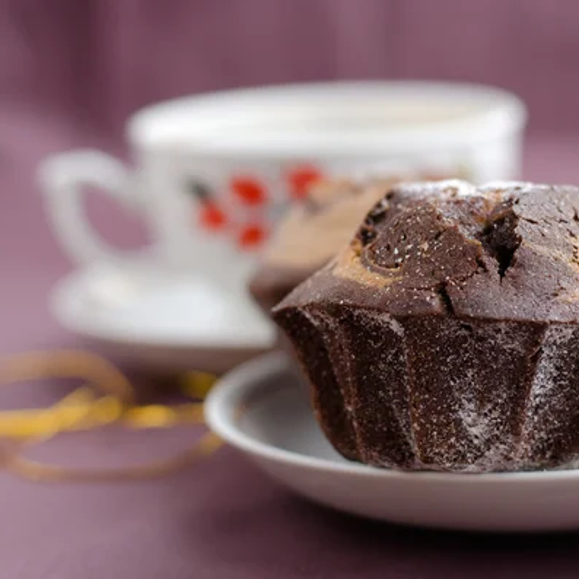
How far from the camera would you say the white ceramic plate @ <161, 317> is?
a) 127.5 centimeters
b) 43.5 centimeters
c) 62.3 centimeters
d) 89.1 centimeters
b) 43.5 centimeters
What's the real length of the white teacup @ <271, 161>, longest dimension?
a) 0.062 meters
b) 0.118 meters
b) 0.118 meters
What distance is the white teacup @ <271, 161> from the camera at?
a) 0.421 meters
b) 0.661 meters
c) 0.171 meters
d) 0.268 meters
a) 0.421 meters
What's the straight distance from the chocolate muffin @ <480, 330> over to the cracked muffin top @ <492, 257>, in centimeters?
1.4 centimeters
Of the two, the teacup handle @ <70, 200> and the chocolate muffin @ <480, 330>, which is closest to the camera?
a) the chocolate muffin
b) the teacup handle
a) the chocolate muffin
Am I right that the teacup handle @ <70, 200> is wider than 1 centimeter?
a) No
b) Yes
b) Yes
